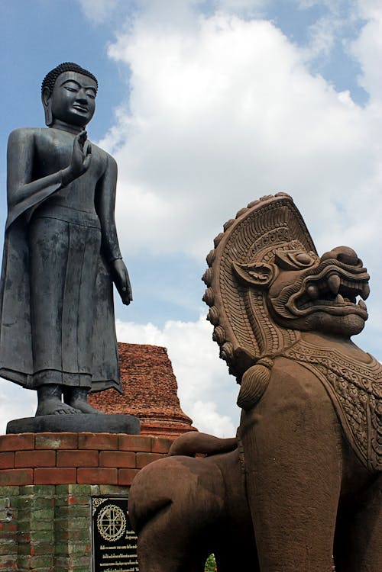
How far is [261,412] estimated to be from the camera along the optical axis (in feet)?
9.47

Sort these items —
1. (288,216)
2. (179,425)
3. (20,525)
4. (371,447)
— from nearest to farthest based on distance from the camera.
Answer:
(371,447)
(288,216)
(20,525)
(179,425)

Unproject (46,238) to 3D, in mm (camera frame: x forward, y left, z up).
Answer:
(5836, 1142, 379)

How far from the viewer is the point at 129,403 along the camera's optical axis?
19172 mm

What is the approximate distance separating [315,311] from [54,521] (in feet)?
9.22

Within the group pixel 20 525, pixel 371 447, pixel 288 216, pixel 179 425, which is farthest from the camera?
pixel 179 425

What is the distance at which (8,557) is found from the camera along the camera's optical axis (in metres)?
4.88

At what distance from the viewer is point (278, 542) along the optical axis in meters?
2.76

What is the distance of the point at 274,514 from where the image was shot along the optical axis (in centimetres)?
278

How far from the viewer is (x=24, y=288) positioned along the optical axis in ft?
19.4

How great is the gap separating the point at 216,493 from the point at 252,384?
19.5 inches

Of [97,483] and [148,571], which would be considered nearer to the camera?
[148,571]

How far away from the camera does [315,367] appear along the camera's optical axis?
9.59ft

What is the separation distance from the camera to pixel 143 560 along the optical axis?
3086mm

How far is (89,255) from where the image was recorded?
6055 mm

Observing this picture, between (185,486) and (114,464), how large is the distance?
88.9 inches

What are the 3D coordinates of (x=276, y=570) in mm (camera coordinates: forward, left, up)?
(2758, -319, -1070)

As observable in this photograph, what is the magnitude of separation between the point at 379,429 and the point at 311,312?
0.56m

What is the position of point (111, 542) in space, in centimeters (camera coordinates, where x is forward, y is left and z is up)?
(501, 54, -175)

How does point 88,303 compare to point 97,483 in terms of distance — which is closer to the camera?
point 97,483

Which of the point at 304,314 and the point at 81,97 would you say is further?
the point at 81,97

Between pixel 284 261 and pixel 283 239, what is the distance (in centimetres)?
27

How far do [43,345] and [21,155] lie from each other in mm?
1539
